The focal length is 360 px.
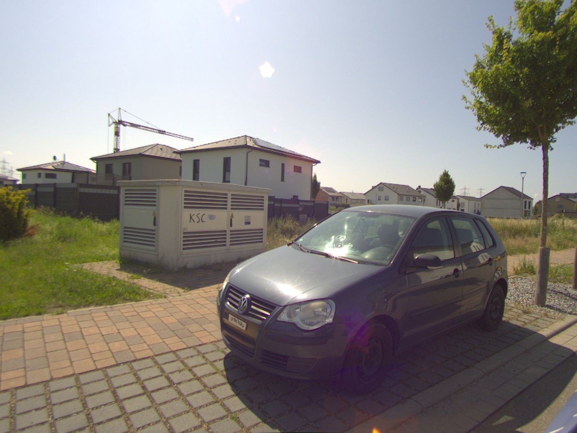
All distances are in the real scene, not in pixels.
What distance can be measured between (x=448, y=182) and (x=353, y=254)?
1473 inches

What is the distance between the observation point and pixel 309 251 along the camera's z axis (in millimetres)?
3778

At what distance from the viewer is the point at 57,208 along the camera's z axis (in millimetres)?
18316

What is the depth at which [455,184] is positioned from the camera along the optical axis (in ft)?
126

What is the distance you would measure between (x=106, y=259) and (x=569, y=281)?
9.97 meters

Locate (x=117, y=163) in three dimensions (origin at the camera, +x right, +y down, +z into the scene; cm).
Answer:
(-1963, -585, 4185)

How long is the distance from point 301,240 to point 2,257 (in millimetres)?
7116

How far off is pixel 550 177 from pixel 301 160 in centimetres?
3180

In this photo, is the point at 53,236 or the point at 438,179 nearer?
the point at 53,236

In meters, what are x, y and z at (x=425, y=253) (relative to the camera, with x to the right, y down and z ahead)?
(1.58, 0.41, 4.06)

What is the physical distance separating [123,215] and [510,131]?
8.23m

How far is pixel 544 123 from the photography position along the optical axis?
6.57 metres

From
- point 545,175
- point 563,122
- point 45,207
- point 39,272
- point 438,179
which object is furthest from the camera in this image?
point 438,179

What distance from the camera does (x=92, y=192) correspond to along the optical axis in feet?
58.6

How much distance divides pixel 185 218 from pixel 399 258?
13.8ft

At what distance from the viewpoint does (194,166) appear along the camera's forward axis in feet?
116

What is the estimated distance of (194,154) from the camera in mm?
35127

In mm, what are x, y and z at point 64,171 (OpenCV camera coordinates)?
(-37916, -7319, 61809)

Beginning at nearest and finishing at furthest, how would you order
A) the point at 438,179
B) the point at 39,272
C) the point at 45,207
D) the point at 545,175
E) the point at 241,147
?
the point at 39,272 → the point at 545,175 → the point at 45,207 → the point at 241,147 → the point at 438,179

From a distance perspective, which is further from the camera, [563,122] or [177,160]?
[177,160]

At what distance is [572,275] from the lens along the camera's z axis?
7658mm

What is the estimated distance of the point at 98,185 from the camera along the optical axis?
18.0 m

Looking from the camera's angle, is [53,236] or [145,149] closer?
[53,236]
